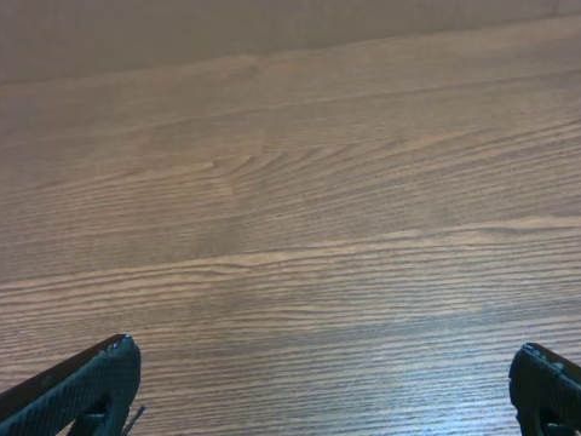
the camera and the point at [397, 96] less than 0.2 metres apart? Write 1 for yes and 0 for no.
=> 0
What's the camera's distance to the point at [118, 231]? Measure in meters.
=> approx. 0.337 metres
How far does the camera sit from the point at [203, 112]? Measure in meters.
=> approx. 0.461 metres
Is the point at [337, 228] less than 0.4 metres away from where the picture was taken? Write 1 for yes and 0 for no.
=> 1
